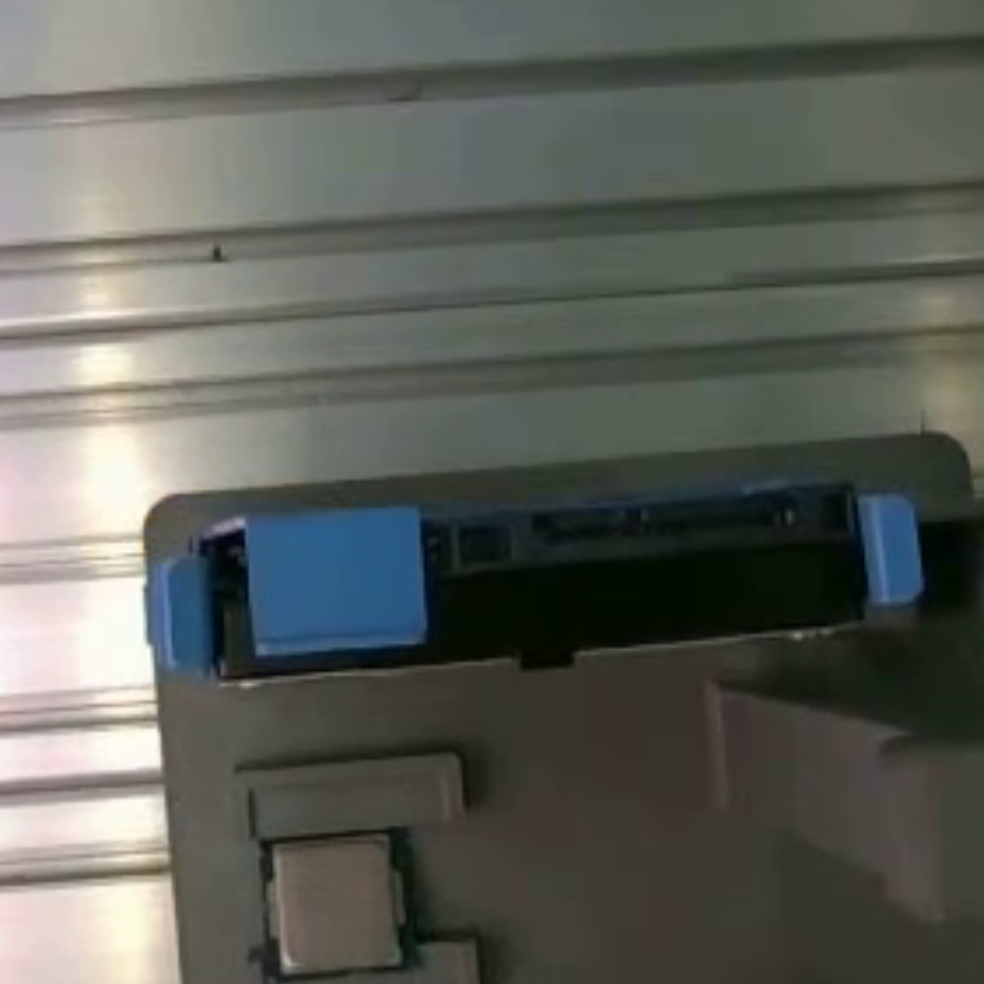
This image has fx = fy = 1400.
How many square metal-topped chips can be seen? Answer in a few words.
Just one chip

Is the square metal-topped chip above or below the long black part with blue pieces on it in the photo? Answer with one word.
Below

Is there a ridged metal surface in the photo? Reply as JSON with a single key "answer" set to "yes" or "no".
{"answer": "yes"}

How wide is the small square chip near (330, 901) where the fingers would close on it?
My estimate is 3.3 centimetres.

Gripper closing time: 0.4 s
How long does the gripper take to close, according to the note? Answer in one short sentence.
The gripper takes 0.4 s to close.

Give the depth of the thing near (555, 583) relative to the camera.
21.3 centimetres, roughly.

